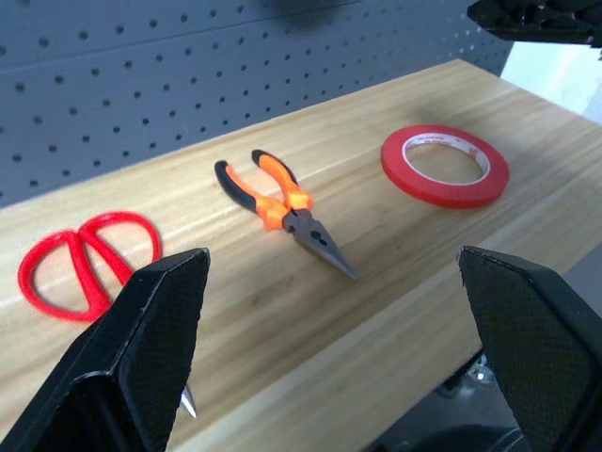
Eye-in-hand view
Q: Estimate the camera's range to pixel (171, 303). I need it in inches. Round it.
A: 3 inches.
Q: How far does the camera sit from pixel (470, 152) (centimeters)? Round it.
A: 36 centimeters.
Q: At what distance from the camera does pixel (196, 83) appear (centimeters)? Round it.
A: 32 centimeters.
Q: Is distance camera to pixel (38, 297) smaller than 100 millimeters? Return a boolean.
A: False
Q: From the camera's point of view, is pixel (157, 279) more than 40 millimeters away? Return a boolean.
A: True
